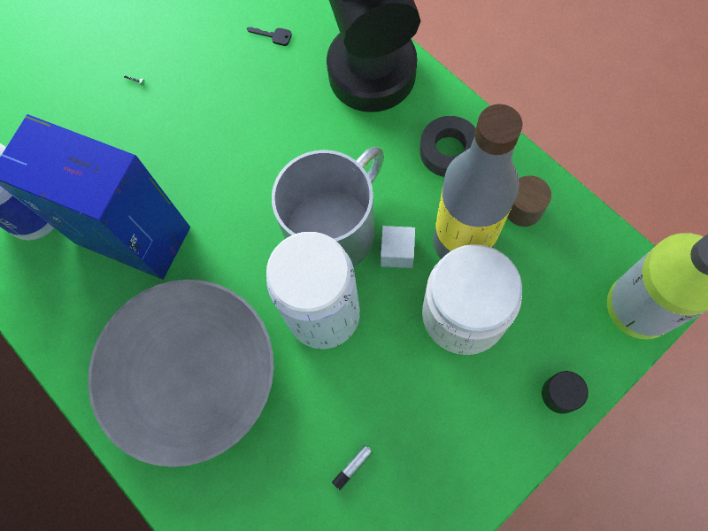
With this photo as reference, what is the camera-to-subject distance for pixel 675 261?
52.6cm

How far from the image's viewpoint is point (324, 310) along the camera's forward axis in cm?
52.3

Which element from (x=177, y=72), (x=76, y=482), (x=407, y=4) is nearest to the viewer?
(x=407, y=4)

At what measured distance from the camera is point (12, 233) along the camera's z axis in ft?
2.236

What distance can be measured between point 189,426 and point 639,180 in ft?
3.713

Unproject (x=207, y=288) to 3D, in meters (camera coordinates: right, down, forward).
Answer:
(-0.139, 0.021, 0.641)

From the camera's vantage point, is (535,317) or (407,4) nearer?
(407,4)

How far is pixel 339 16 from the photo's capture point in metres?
0.604

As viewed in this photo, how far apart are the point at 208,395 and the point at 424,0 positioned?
1231mm

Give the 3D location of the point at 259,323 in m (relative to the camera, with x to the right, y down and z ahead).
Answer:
(-0.087, 0.053, 0.625)

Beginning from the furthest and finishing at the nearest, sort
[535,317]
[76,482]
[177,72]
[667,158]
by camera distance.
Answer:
[667,158], [76,482], [177,72], [535,317]

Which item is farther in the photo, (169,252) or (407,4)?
(169,252)

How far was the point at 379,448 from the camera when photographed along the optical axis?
0.619 meters

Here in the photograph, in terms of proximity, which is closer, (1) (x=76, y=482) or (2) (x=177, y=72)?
(2) (x=177, y=72)

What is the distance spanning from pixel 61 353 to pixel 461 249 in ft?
1.309

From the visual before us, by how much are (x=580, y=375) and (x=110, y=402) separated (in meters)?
0.435

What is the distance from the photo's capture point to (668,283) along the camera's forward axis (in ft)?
1.746

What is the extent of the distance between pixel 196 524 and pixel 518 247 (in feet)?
1.309

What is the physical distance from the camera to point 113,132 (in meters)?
0.734

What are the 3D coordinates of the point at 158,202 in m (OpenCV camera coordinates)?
(-0.176, -0.057, 0.609)

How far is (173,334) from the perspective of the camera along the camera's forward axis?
657 millimetres

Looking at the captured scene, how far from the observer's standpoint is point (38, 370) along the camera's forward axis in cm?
65.6

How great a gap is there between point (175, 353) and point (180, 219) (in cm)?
13.1
